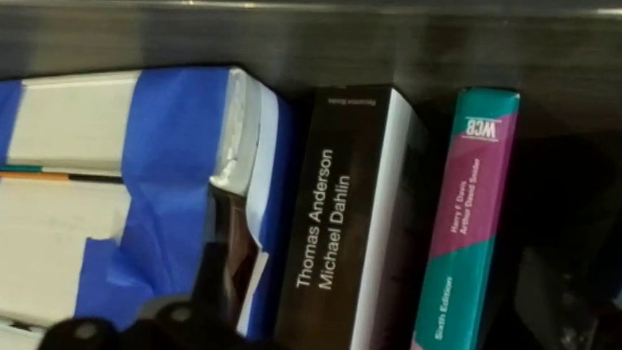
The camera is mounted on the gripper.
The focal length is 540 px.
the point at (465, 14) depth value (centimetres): 16.9
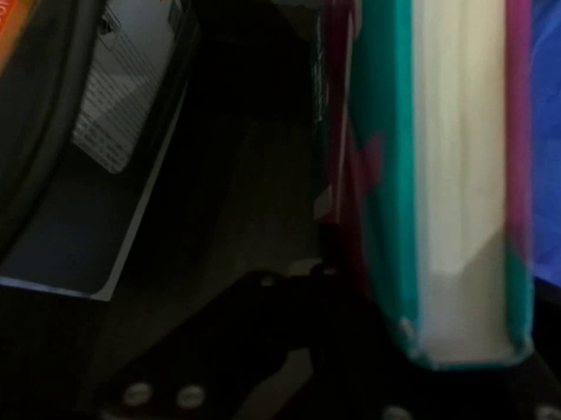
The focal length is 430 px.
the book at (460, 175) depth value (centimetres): 7.1
